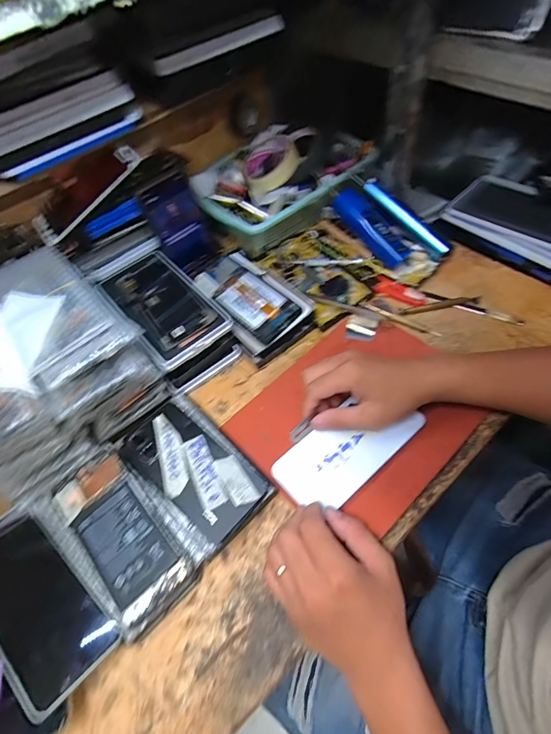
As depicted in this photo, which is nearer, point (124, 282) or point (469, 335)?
point (469, 335)

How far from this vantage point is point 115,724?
0.311m

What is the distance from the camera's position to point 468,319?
1.563 ft

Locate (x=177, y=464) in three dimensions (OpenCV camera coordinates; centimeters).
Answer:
(-10.1, 10.1, 40.0)

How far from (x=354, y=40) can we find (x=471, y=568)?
647 millimetres

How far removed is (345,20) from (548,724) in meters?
0.697

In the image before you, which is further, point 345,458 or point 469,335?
point 469,335

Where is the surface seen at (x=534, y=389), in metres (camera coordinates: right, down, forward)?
(0.245, 0.021, 0.364)

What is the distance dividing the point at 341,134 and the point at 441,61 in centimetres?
21.8

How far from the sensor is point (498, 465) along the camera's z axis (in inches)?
21.53

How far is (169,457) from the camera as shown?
0.406m

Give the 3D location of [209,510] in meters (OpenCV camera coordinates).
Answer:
(-0.063, 0.138, 0.371)

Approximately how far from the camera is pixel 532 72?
1.172 ft

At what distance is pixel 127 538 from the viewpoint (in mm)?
358

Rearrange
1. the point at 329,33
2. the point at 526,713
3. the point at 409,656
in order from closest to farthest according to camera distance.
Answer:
the point at 409,656
the point at 526,713
the point at 329,33

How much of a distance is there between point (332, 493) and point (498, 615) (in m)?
0.225

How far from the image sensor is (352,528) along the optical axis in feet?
1.091

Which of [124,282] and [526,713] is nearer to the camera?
[526,713]

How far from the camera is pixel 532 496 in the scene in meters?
0.499

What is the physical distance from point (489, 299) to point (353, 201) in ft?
0.721

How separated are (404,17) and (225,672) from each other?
63.9 cm

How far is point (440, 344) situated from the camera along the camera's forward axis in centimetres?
46.6

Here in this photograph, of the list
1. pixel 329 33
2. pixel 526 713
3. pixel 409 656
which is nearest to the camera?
pixel 409 656
